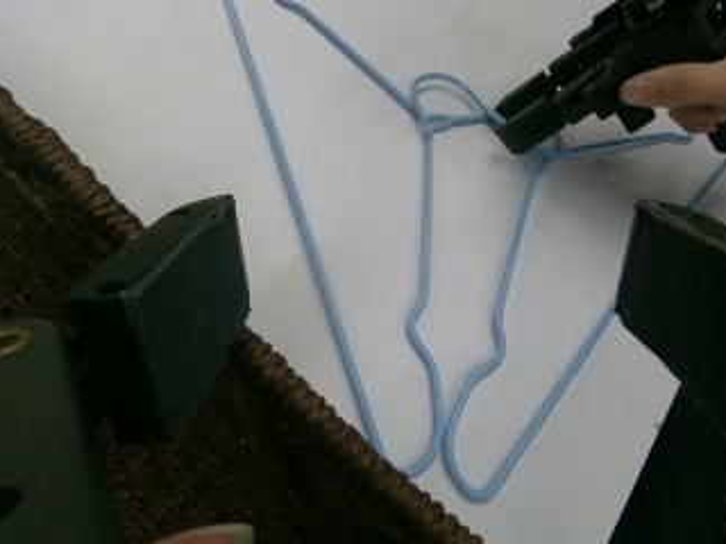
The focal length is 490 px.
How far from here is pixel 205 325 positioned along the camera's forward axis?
0.286ft

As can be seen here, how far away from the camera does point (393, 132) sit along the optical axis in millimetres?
317

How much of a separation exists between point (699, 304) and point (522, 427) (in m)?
0.170

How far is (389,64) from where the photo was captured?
35.0cm

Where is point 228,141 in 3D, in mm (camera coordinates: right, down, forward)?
(-76, -75, 289)

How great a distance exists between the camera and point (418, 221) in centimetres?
28.4

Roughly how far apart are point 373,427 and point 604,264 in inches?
7.04

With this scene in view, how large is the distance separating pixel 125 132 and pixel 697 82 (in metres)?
0.303

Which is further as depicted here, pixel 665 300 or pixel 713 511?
pixel 713 511

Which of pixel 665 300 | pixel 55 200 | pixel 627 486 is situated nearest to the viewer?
pixel 665 300

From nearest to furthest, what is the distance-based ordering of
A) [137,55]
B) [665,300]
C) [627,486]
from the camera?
[665,300] < [627,486] < [137,55]

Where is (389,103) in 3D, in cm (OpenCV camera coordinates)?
(1.8, -11.4, 33.1)

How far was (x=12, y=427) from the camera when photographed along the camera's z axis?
5.5cm

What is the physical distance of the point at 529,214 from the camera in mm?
303

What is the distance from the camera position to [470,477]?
0.216 m

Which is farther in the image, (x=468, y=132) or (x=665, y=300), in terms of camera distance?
(x=468, y=132)

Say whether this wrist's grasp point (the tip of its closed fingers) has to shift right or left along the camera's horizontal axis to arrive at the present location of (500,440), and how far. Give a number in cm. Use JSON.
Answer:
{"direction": "right", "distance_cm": 5.1}

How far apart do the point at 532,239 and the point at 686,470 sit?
0.147m

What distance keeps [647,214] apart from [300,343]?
17.3cm

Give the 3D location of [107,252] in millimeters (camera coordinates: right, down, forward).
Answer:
(-61, -5, 125)

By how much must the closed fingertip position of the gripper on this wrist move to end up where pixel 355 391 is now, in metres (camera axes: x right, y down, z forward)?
(-0.017, 0.059, 0.121)

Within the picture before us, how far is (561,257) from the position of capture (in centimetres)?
29.0

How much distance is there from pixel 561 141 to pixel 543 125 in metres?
0.052

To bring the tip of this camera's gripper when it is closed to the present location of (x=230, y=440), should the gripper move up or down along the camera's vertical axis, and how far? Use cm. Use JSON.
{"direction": "down", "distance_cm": 7.2}

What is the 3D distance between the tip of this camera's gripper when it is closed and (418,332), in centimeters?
14.6

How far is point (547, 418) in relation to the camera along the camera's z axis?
9.31 inches

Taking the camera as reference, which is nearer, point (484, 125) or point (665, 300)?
point (665, 300)
